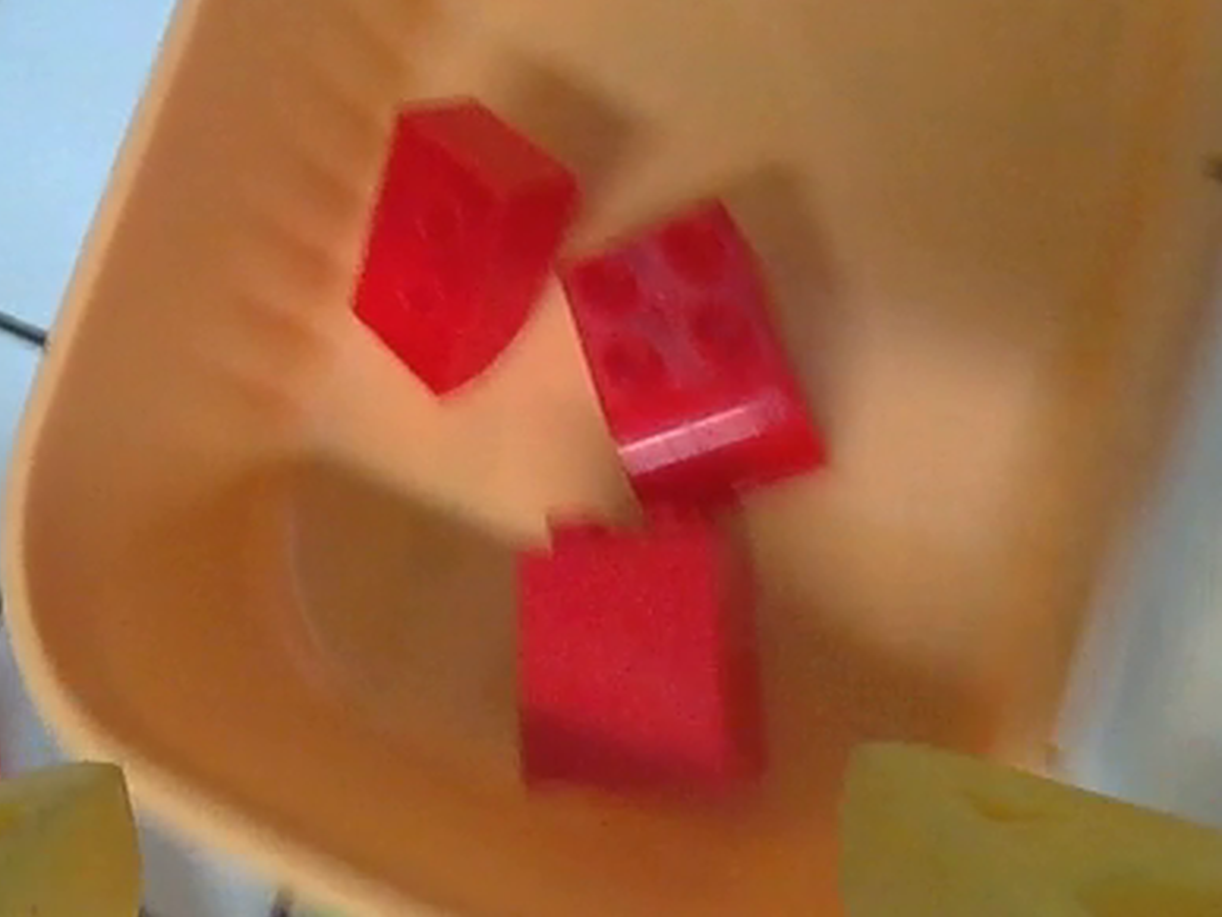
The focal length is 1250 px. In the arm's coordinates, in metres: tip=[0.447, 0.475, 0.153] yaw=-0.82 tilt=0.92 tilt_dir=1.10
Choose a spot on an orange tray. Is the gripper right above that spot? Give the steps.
Orange tray: at (171, 382)
Going straight down, the gripper lands at: (779, 837)
Error right in the image ≈ -0.098 m
Error up in the image ≈ 0.081 m
Image right, in the arm's axes = (cos(yaw), sin(yaw)) = (cos(-0.82), sin(-0.82)) = (0.682, -0.731)
Image up, in the arm's axes = (-sin(yaw), cos(yaw)) = (0.731, 0.682)
Move = error right × image right + error up × image up = -0.098 × (0.682, -0.731) + 0.081 × (0.731, 0.682) = (-0.008, 0.127) m
New position = tip + move = (0.447, 0.475) + (-0.008, 0.127) = (0.439, 0.602) m
Length of the move = √((-0.008)² + 0.127²) = 0.127 m
Lined up (within 0.02 m)? 0.127 ≥ 0.02, so no
